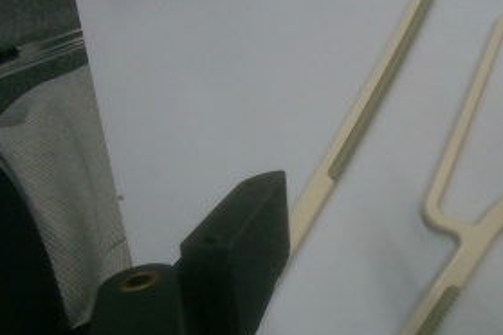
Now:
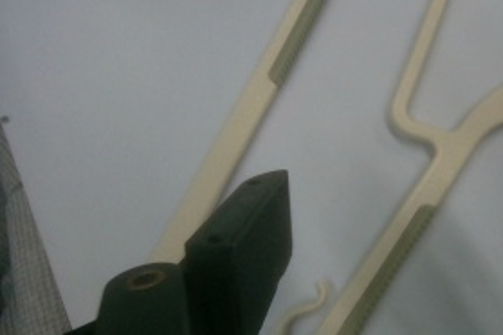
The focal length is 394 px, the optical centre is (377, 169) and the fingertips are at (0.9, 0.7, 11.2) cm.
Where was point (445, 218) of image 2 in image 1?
[468, 297]
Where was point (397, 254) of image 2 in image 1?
[428, 327]
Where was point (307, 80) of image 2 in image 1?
[358, 177]
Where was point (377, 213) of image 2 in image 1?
[412, 291]
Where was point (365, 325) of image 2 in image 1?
out of view
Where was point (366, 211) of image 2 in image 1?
[403, 289]
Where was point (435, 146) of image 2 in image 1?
[460, 237]
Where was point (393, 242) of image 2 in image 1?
[425, 316]
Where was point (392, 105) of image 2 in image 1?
[425, 201]
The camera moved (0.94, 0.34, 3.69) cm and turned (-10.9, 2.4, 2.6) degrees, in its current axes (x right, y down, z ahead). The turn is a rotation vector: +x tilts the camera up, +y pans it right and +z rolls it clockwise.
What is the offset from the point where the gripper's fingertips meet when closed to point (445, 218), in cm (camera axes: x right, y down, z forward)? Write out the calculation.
Match in image 1: (468, 297)
Lens distortion: small
With the camera's turn undone = (468, 297) rotated by (10.9, -2.4, -2.6) degrees = (451, 214)
Parallax in x = 451 - 445 = 6 px, too small to triangulate
Depth ≈ 13.9 cm
Right of the camera = (x - centre x) × depth / focal length = (445 - 377) × 13.9 / 394 = 2.4 cm
Down from the camera = (y - centre y) × depth / focal length = (218 - 169) × 13.9 / 394 = 1.7 cm
Offset = (right, down, depth) - fingertips = (2.4, 1.7, 13.9) - (0.9, 0.7, 11.2) = (1.5, 1.0, 2.7) cm
Is that point where the fingertips would close? no
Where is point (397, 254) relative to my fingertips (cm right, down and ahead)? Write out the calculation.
Match in image 1: (428, 327)
Lens distortion: small
With the camera's turn undone = (428, 327) rotated by (10.9, -2.4, -2.6) degrees = (414, 243)
Parallax in x = 414 - 397 = 17 px
Pixels from centre = 414 - 377 = 37 px
Depth = (focal length × move right - pixels from centre × move ahead) / parallax = (394 × 0.94 - 37 × 3.69) / 17 = (370.36 - 136.53) / 17 = 233.83 / 17 = 13.8 cm
Right of the camera = (x - centre x) × depth / focal length = (397 - 377) × 13.8 / 394 = 0.7 cm
Down from the camera = (y - centre y) × depth / focal length = (254 - 169) × 13.8 / 394 = 3.0 cm
Offset = (right, down, depth) - fingertips = (0.7, 3.0, 13.8) - (0.9, 0.7, 11.2) = (-0.2, 2.3, 2.6) cm
Is that point where the fingertips would close? no
